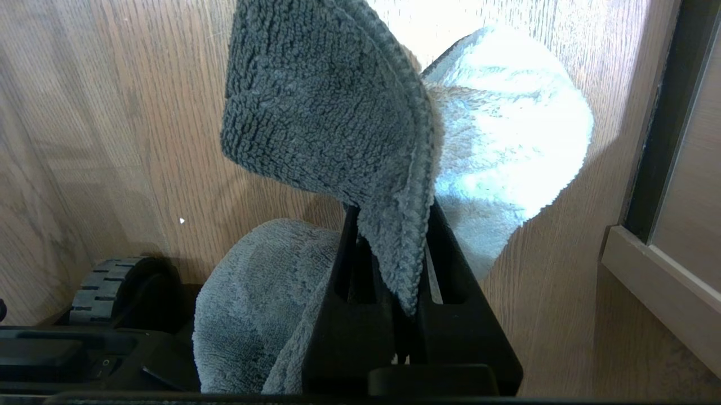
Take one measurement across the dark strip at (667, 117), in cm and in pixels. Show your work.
True size ≈ 3.8 cm
Edges: (653, 114), (686, 122)
Apparent size = √((686 − 653)² + (122 − 114)²) = 34 px
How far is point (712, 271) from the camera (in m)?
0.34
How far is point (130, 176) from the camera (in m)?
0.48
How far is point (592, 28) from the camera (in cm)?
39.7
